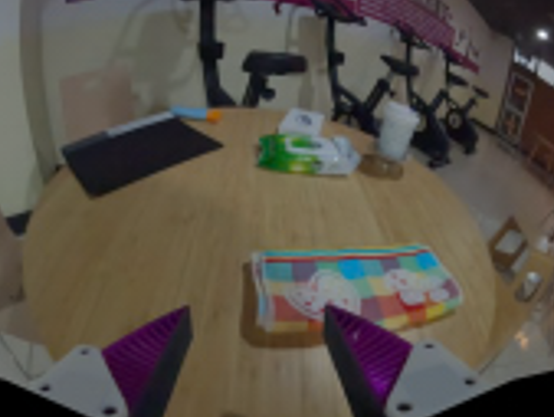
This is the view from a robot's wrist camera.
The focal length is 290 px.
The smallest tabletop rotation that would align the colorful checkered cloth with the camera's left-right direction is 6 deg.
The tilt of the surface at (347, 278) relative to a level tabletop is 2 deg.
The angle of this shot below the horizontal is 36 deg.
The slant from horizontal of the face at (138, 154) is 5 deg.
